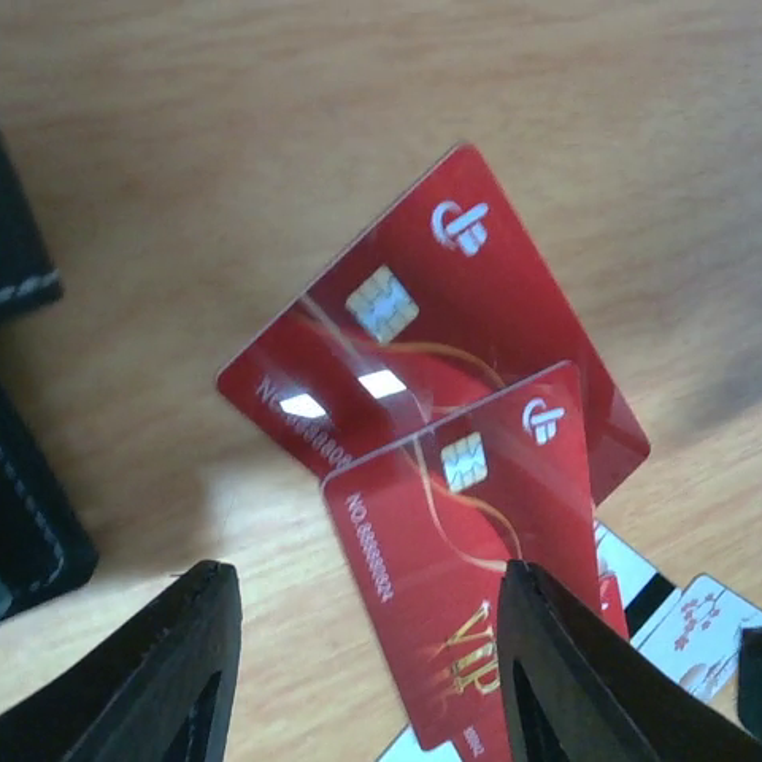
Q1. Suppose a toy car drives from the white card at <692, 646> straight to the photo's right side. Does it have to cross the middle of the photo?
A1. no

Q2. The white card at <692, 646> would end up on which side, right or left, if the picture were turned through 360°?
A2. right

